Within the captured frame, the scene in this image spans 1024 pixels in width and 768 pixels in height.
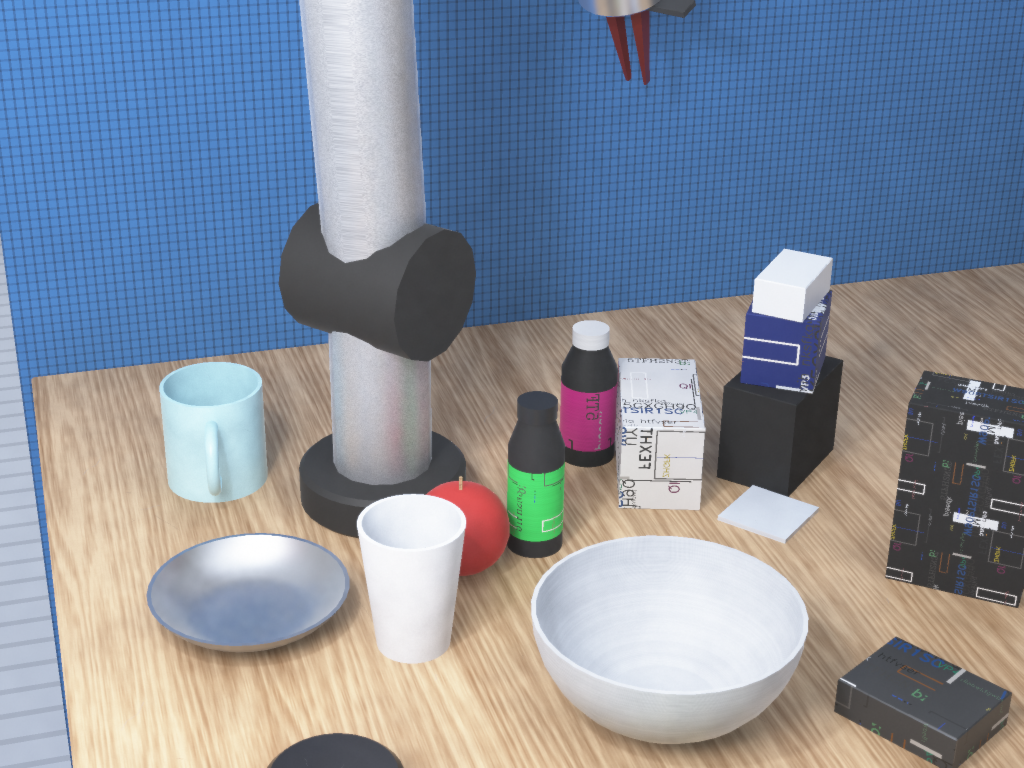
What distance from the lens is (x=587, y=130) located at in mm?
1594

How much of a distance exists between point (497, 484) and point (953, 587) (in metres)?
0.368

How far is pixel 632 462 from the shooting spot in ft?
4.369

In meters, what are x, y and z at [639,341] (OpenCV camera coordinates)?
(0.122, -0.041, 1.626)

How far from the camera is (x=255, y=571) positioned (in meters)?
1.250

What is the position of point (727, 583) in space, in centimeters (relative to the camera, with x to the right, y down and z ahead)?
(14.8, 13.7, 116.8)

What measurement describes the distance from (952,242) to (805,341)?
0.513 metres

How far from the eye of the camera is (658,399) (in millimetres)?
1359

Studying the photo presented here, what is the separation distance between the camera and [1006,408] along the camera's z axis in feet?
3.915

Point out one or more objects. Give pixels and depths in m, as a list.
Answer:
- box (792, 285): 1.309 m

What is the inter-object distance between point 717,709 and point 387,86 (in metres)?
0.471

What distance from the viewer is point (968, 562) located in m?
1.234

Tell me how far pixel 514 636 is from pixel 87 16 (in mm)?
639

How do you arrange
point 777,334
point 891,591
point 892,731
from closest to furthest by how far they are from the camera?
point 892,731 → point 891,591 → point 777,334

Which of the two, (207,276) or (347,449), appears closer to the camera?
(347,449)

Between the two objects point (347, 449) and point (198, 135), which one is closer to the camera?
point (347, 449)

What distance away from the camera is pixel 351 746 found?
1033mm

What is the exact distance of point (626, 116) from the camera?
5.248ft
